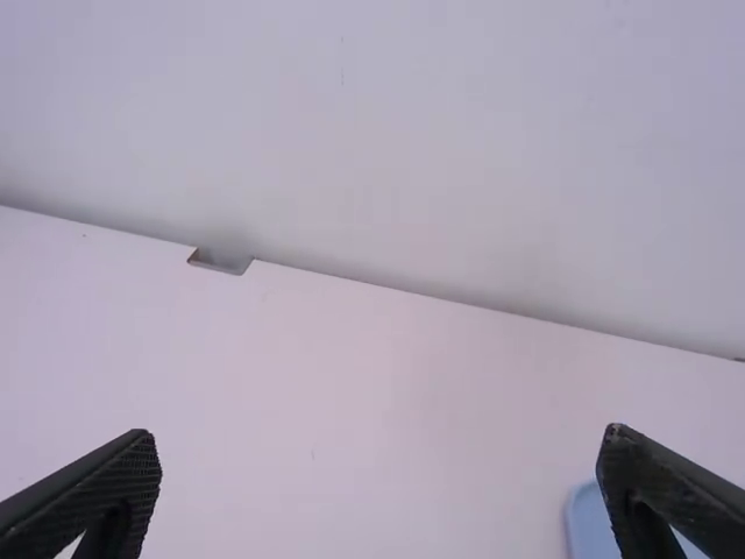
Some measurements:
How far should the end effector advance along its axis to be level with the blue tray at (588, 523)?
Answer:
142 millimeters or so.
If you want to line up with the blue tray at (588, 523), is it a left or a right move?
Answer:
Easy: right.
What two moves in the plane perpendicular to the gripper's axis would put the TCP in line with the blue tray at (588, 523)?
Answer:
You'd move 148 millimeters to the right and 215 millimeters down.
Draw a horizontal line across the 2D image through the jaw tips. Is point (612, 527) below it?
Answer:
Yes.
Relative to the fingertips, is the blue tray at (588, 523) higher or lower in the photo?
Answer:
The blue tray at (588, 523) is lower in the photo.
